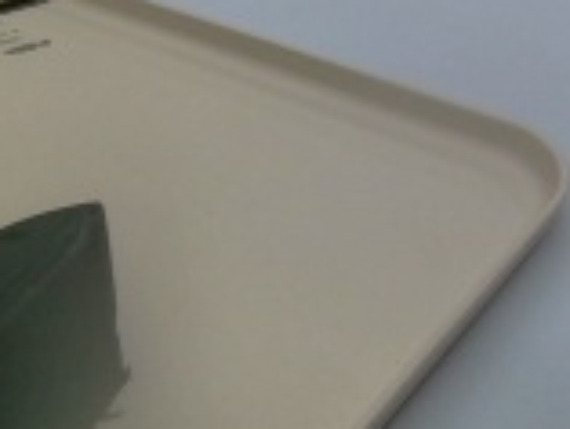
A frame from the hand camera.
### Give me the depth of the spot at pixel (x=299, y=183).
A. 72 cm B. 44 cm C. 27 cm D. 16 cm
C.

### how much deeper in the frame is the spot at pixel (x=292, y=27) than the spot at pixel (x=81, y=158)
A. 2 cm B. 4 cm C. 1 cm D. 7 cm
D.

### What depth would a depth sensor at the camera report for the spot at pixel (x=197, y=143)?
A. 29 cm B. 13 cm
A.

